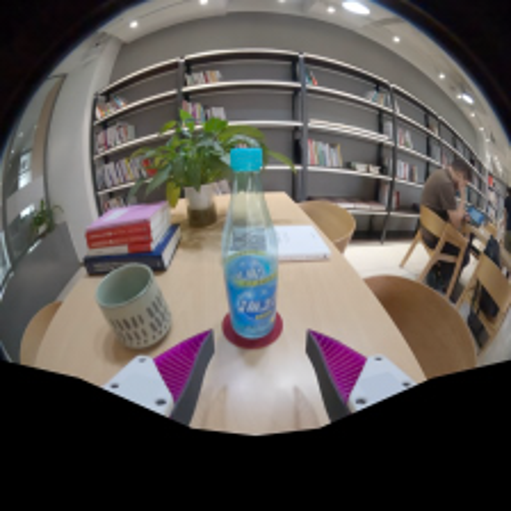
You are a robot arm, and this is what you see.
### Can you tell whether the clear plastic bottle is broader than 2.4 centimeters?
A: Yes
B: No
A

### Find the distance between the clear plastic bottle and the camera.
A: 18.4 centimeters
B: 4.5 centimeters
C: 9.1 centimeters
A

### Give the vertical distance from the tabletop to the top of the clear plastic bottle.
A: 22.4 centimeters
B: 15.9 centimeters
A

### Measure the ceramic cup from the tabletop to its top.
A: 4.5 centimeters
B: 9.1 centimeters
B

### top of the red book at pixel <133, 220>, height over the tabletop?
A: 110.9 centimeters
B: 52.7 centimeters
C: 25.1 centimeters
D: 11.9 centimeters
D

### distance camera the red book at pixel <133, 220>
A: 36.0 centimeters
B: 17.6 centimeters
A

